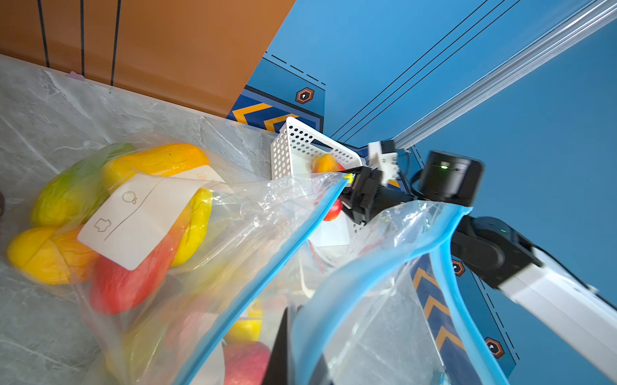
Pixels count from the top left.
The camera is separated from pixel <380, 95> by 0.597 metres.
The distance from the camera to pixel <233, 72> is 0.415 metres.
The camera sees pixel <510, 42> at a depth of 0.560 metres.
